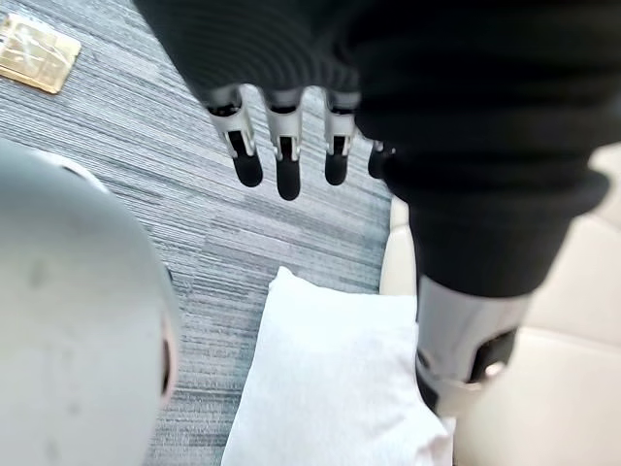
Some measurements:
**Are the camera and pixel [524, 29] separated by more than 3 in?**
no

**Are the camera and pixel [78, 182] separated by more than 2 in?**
yes

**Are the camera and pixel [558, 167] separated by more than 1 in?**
yes

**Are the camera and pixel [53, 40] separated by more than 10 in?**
yes

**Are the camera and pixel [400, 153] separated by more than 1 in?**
yes

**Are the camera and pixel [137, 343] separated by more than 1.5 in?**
yes

